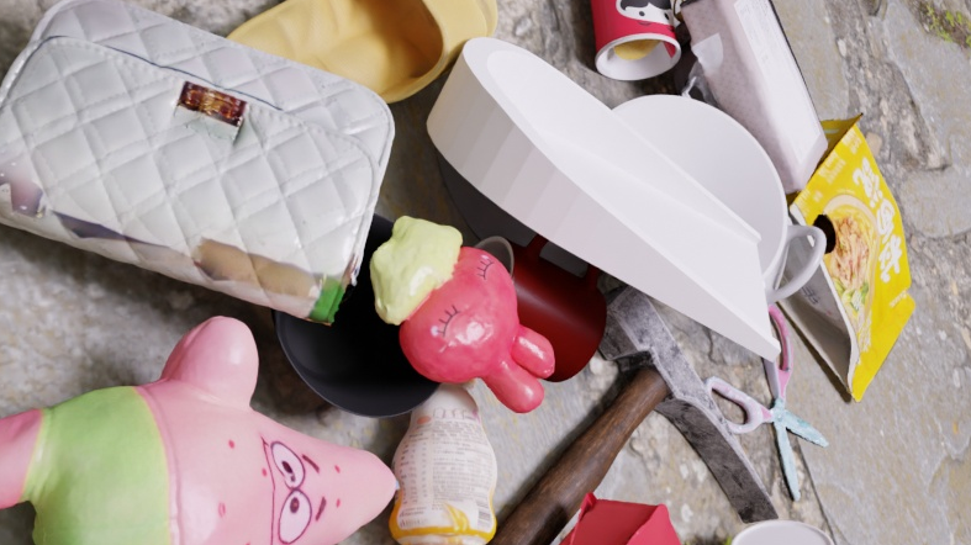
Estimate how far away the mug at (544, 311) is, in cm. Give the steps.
Endpoints: (493, 236), (571, 378)
Physical size ≈ 10.7 cm
Size in the image = sqrt((571 - 493)^2 + (378 - 236)^2) = 162 px
Focal length ≈ 1130 px
Distance = focal length * physical size / size in the image = 1130 * 10.7 / 162 = 74.6 cm
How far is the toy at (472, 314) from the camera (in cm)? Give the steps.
Endpoints: (398, 219), (525, 413)
Physical size ≈ 13.5 cm
Size in the image = sqrt((525 - 398)^2 + (413 - 219)^2) = 232 px
Distance = focal length * physical size / size in the image = 1130 * 13.5 / 232 = 65.8 cm
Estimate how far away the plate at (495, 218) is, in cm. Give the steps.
Endpoints: (435, 162), (585, 276)
Physical size ≈ 14.1 cm
Size in the image = sqrt((585 - 435)^2 + (276 - 162)^2) = 188 px
Distance = focal length * physical size / size in the image = 1130 * 14.1 / 188 = 84.8 cm
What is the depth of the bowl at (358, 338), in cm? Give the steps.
Endpoints: (372, 219), (422, 403)
Physical size ≈ 11.2 cm
Size in the image = sqrt((422 - 372)^2 + (403 - 219)^2) = 191 px
Distance = focal length * physical size / size in the image = 1130 * 11.2 / 191 = 66.3 cm
